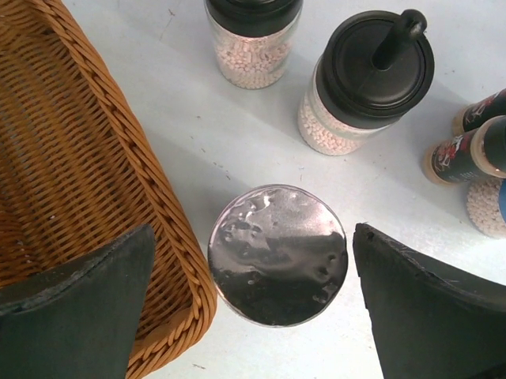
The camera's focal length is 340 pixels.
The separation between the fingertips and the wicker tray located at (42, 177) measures 219 mm.
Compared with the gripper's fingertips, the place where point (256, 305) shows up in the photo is lower.
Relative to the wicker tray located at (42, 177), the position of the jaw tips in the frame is lower.
